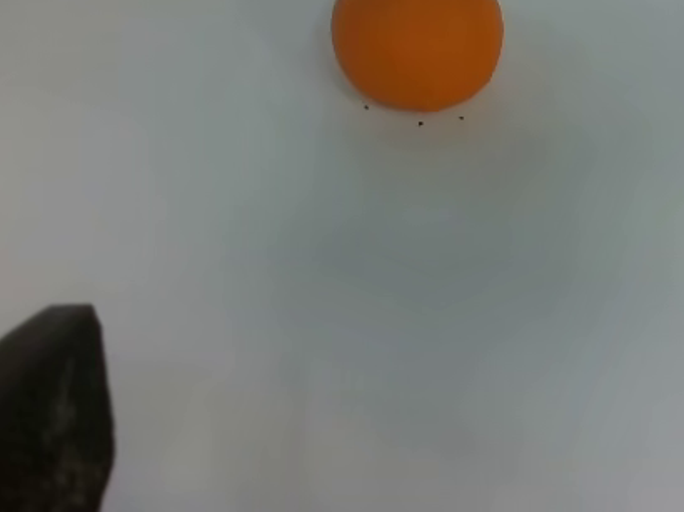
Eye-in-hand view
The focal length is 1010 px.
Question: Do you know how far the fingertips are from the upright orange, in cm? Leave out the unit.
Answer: 34.1

